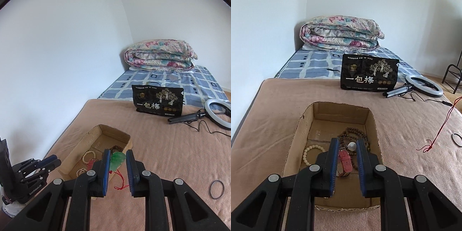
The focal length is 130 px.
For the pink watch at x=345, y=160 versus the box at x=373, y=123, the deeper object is the box.
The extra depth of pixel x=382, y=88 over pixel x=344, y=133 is 0.203 metres.
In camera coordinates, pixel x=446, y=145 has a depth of 0.357 metres.
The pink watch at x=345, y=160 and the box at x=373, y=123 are 0.125 metres apart.
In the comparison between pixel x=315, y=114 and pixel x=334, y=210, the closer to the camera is pixel x=334, y=210.
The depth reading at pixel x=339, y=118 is 0.387 metres.
